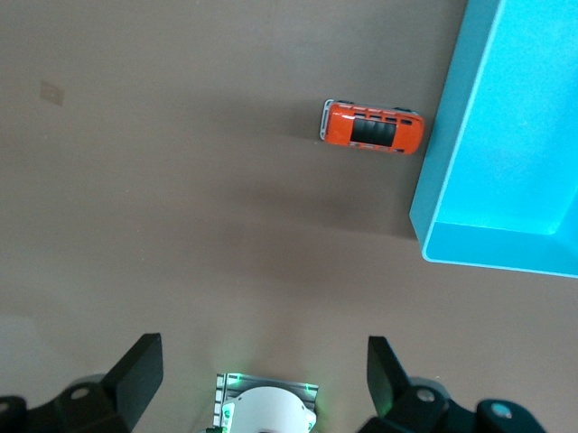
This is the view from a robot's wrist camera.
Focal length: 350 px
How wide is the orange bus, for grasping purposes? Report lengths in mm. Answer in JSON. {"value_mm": 48}
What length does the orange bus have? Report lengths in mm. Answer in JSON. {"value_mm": 117}
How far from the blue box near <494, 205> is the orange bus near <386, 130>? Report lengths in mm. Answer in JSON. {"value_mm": 217}
